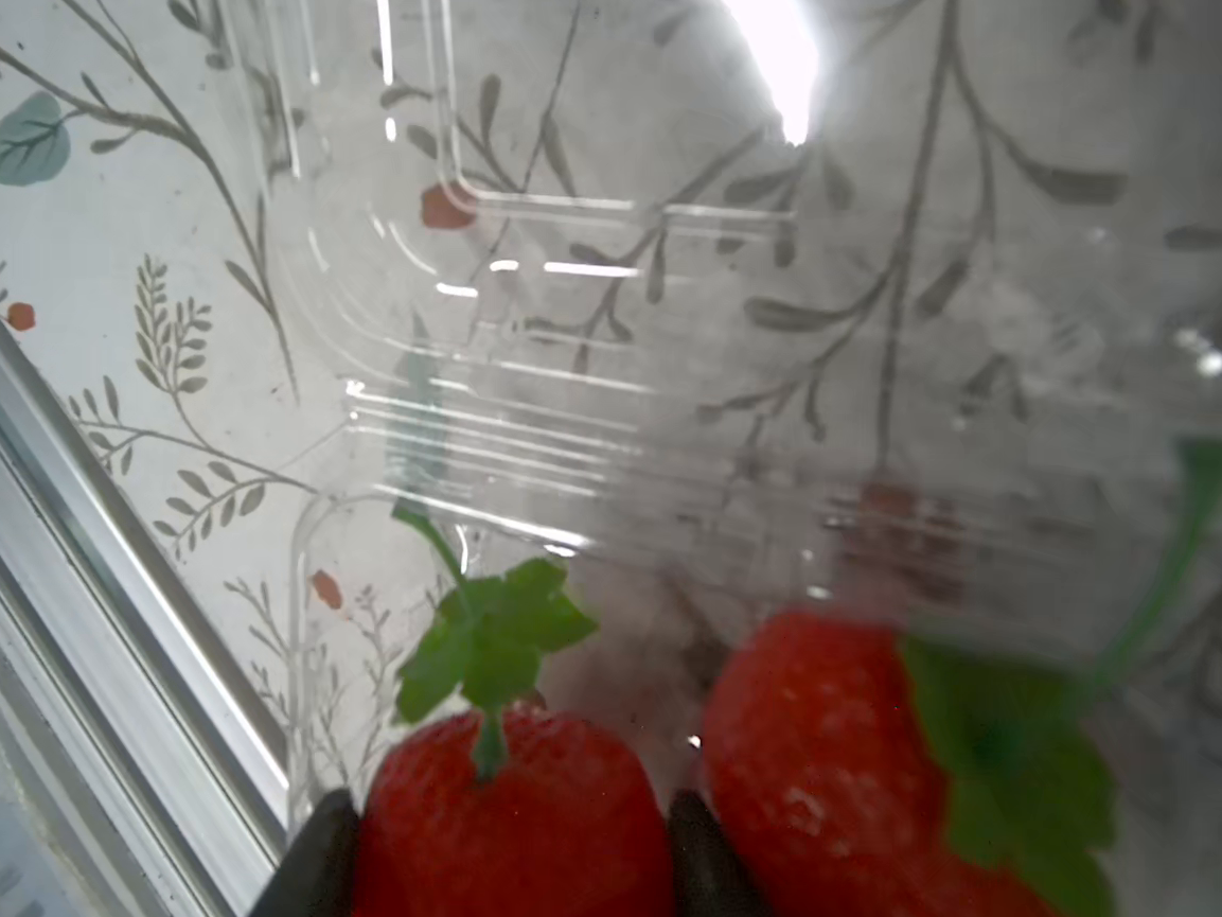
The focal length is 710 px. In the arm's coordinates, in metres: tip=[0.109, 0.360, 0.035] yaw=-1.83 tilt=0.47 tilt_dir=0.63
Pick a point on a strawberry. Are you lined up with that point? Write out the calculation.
Strawberry: pixel (513, 874)
Where the gripper would land: (526, 834)
Offset right in the picture ≈ 0.005 m
Offset up in the picture ≈ 0.011 m, after correcting for the viewing angle (in raw pixels, the point is below the landing spot)
Picture right, in the arm's axes = (cos(yaw), sin(yaw)) = (cos(-1.83), sin(-1.83)) = (-0.256, -0.967)
Picture up, in the arm's axes = (-sin(yaw), cos(yaw)) = (0.967, -0.256)
Move = offset right · picture right + offset up · picture up = 0.005 · (-0.256, -0.967) + 0.011 · (0.967, -0.256) = (0.009, -0.008) m
Goal = tip + move = (0.109, 0.360) + (0.009, -0.008) = (0.118, 0.352) m
Length of the move = √(0.009² + (-0.008)²) = 0.012 m
Lined up (within 0.02 m)? 0.012 < 0.02, so yes
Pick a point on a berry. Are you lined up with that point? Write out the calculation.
Berry: pixel (824, 776)
Where the gripper would land: (526, 834)
Offset right in the picture ≈ 0.036 m
Offset up in the picture ≈ 0.018 m
Picture right, in the arm's axes = (cos(yaw), sin(yaw)) = (cos(-1.83), sin(-1.83)) = (-0.256, -0.967)
Picture up, in the arm's axes = (-sin(yaw), cos(yaw)) = (0.967, -0.256)
Move = offset right · picture right + offset up · picture up = 0.036 · (-0.256, -0.967) + 0.018 · (0.967, -0.256) = (0.008, -0.039) m
Goal = tip + move = (0.109, 0.360) + (0.008, -0.039) = (0.117, 0.321) m
Length of the move = √(0.008² + (-0.039)²) = 0.040 m
Lined up (within 0.02 m)? 0.040 ≥ 0.02, so no
